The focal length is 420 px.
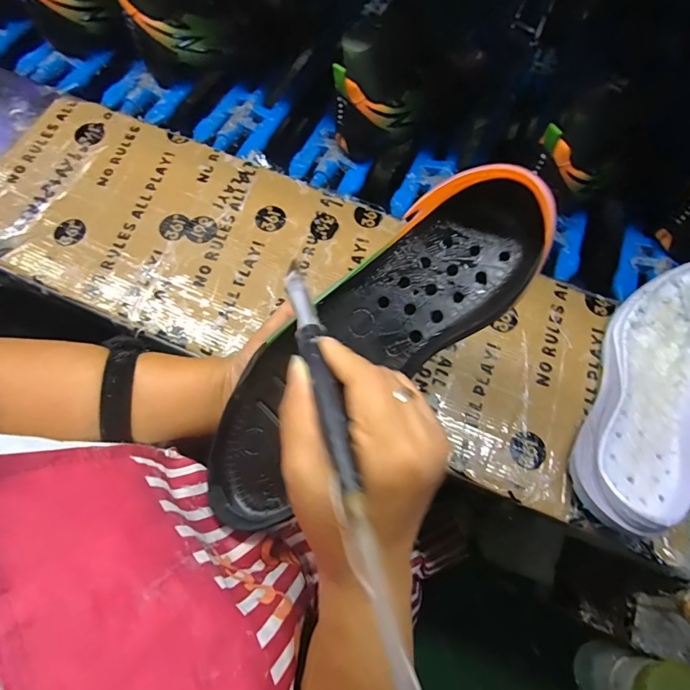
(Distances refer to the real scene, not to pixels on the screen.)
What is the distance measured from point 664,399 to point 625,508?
0.400 ft

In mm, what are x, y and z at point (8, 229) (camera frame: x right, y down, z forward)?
(-363, -125, 457)

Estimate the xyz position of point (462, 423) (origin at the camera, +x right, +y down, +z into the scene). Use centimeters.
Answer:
(10.9, 7.3, 39.6)

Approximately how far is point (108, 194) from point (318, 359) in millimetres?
409

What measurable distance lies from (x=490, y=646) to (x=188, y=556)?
41.64 inches

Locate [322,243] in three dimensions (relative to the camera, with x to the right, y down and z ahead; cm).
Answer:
(-2.5, -11.1, 46.3)

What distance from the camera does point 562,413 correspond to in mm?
402

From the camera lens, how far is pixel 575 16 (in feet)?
2.406

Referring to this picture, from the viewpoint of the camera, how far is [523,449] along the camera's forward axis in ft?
1.273

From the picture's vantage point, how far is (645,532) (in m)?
0.326

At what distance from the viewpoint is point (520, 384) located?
16.14 inches

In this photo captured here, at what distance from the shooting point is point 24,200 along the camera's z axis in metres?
0.471

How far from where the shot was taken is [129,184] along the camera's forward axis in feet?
1.592

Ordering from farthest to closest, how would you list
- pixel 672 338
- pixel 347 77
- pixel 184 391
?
1. pixel 347 77
2. pixel 672 338
3. pixel 184 391

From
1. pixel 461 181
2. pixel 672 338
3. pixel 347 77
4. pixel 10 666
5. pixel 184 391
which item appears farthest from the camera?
pixel 347 77

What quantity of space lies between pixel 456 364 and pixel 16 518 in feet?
1.143

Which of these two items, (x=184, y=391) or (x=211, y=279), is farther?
(x=211, y=279)

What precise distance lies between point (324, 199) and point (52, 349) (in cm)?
30.8

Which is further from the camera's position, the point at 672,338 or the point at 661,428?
the point at 672,338

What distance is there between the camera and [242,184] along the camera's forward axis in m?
0.488

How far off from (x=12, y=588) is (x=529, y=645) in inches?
44.04

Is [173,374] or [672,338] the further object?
[672,338]

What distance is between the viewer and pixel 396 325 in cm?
28.9
